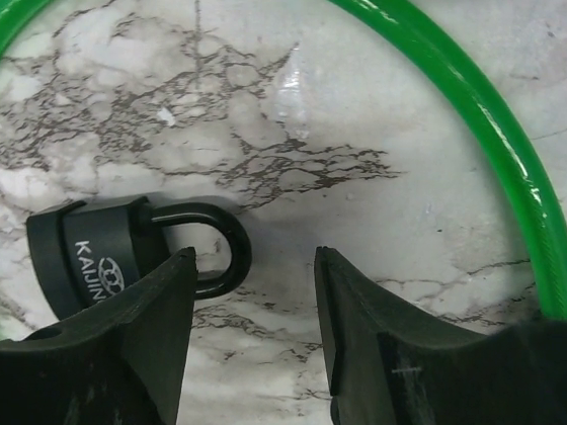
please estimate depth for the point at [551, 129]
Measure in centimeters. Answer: ~12.8cm.
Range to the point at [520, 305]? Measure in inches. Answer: ~5.8in.
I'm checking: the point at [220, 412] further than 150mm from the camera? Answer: Yes.
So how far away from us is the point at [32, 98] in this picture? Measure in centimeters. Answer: ~16.8cm.
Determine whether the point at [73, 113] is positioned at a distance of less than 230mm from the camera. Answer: Yes.
